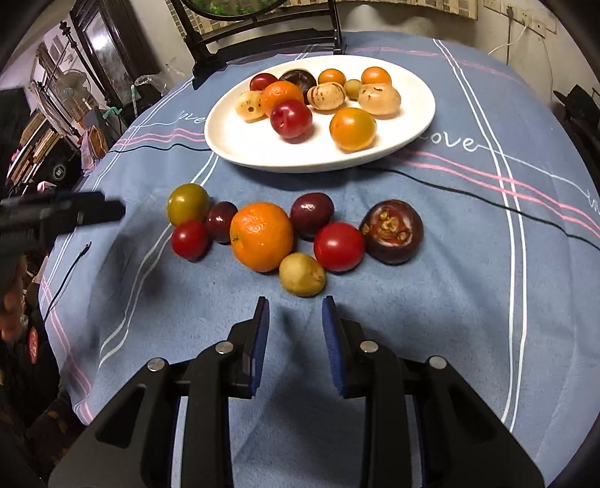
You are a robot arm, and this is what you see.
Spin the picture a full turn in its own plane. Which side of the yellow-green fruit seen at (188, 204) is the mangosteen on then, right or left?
right
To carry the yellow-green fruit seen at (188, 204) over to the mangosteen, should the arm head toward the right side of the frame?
yes
